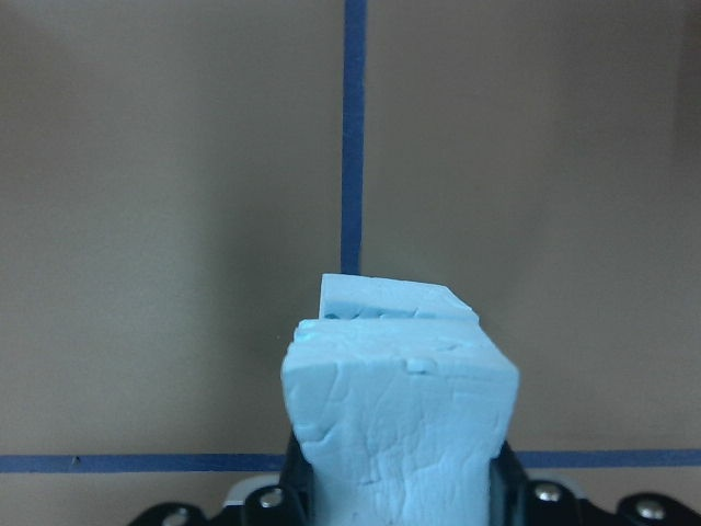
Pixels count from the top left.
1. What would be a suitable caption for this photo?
A gripper holds a pale blue block above a plain surface marked with blue lines.
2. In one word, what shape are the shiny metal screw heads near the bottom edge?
Round
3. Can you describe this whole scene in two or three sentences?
A black gripper at the bottom of the view holds a pale blue, foam-like block with a creased, dented surface, and another pale blue piece shows just beyond it. Below is a plain greyish-brown surface marked with dark blue lines, one running up from behind the block and another running across near the bottom.
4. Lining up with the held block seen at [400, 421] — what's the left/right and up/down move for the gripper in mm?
1 millimetre right; 15 millimetres up
